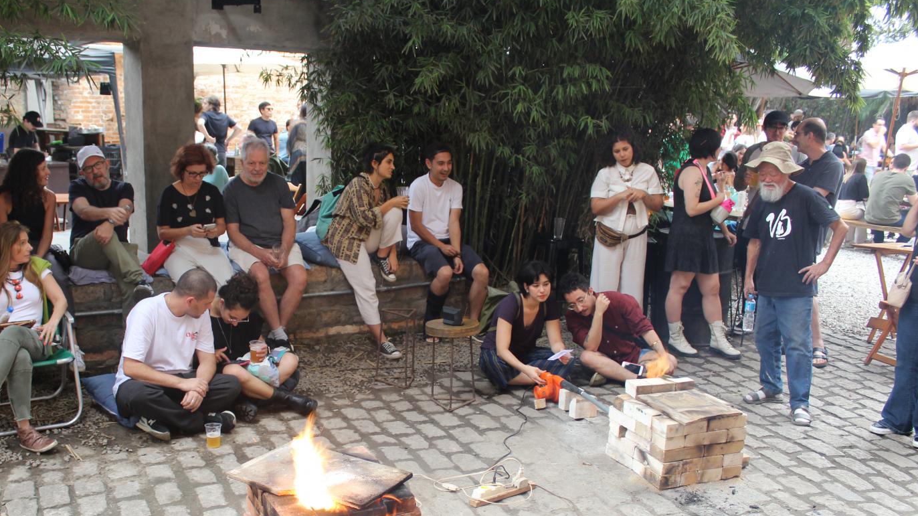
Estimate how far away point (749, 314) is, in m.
8.297
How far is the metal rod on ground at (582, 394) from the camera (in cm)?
581.2
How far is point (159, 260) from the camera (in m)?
6.457
